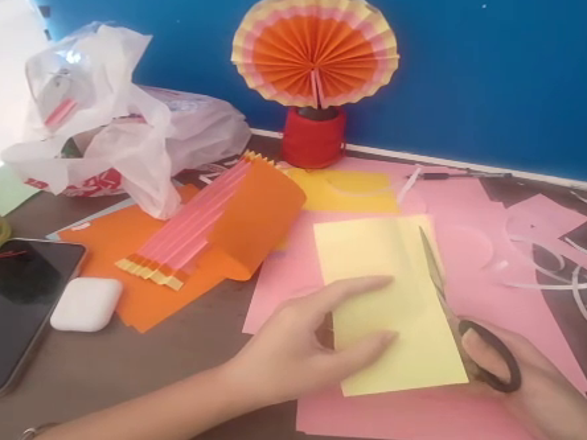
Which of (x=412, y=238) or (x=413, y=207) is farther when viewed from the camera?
(x=413, y=207)

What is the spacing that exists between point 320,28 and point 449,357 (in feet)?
1.10

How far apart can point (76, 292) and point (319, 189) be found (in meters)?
0.27

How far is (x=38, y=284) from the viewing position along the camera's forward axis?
0.47 metres

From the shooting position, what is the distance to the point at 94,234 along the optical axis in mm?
406

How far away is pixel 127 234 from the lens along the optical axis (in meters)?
0.41

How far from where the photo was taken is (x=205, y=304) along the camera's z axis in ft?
1.20

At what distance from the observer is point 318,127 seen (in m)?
0.45

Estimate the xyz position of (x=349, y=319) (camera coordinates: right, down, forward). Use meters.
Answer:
(0.036, 0.085, 0.281)

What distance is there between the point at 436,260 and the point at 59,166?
1.050 feet

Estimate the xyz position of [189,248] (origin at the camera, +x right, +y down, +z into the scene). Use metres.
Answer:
(-0.094, 0.033, 0.386)

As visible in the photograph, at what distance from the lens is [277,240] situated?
1.287 feet

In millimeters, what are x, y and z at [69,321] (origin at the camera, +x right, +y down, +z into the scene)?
(-172, 103, 330)

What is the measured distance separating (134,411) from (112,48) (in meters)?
0.31

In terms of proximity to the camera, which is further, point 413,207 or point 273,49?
point 413,207

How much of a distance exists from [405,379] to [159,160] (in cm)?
28.3

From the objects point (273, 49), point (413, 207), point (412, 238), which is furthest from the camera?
point (413, 207)

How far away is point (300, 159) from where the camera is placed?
1.568 ft

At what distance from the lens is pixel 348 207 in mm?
445

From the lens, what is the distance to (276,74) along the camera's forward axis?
0.38 m

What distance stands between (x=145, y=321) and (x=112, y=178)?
194 millimetres

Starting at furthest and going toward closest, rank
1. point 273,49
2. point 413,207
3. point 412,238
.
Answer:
point 413,207 → point 273,49 → point 412,238
